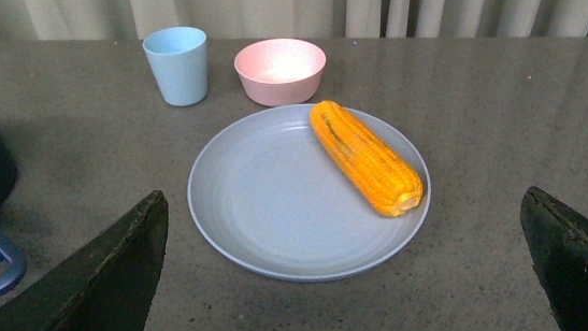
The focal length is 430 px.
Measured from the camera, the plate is 41 cm away.
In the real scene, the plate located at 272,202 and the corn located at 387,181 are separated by 11 cm, point to point.
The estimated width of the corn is 5 cm.
